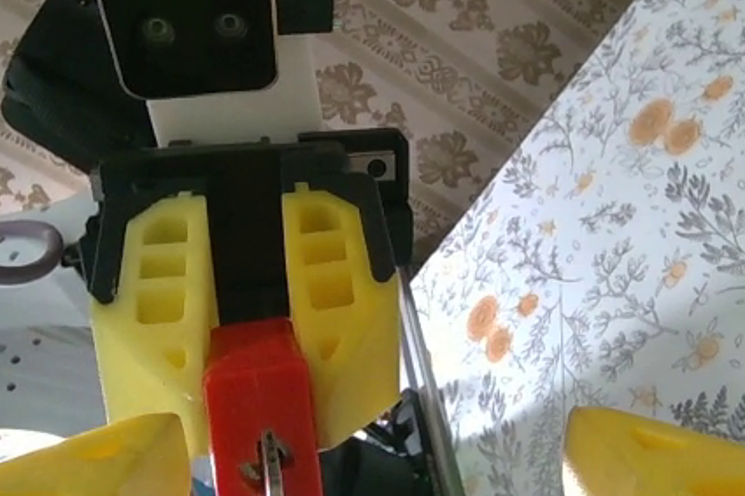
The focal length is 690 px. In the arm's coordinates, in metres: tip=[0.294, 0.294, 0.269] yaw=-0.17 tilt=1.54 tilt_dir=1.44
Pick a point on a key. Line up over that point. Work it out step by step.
Key: pixel (272, 493)
Spot straight below the gripper: below the image
Error right in the image ~ -0.040 m
Error up in the image ~ 0.020 m
Image right, in the arm's axes = (cos(yaw), sin(yaw)) = (cos(-0.17), sin(-0.17)) = (0.986, -0.169)
Image up, in the arm's axes = (-sin(yaw), cos(yaw)) = (0.169, 0.986)
Move = error right * image right + error up * image up = -0.040 * (0.986, -0.169) + 0.020 * (0.169, 0.986) = (-0.036, 0.026) m
Goal = tip + move = (0.294, 0.294) + (-0.036, 0.026) = (0.258, 0.320) m
Length of the move = sqrt((-0.036)**2 + 0.026**2) = 0.044 m
Lined up already (within 0.02 m)? 0.044 >= 0.02, so no
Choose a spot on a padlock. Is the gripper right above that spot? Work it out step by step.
Padlock: pixel (260, 419)
Spot straight below the gripper: below the image
Error right in the image ~ -0.033 m
Error up in the image ~ 0.028 m
Image right, in the arm's axes = (cos(yaw), sin(yaw)) = (cos(-0.17), sin(-0.17)) = (0.986, -0.169)
Image up, in the arm's axes = (-sin(yaw), cos(yaw)) = (0.169, 0.986)
Move = error right * image right + error up * image up = -0.033 * (0.986, -0.169) + 0.028 * (0.169, 0.986) = (-0.028, 0.033) m
Goal = tip + move = (0.294, 0.294) + (-0.028, 0.033) = (0.266, 0.327) m
Length of the move = sqrt((-0.028)**2 + 0.033**2) = 0.043 m
Lined up (within 0.02 m)? 0.043 >= 0.02, so no
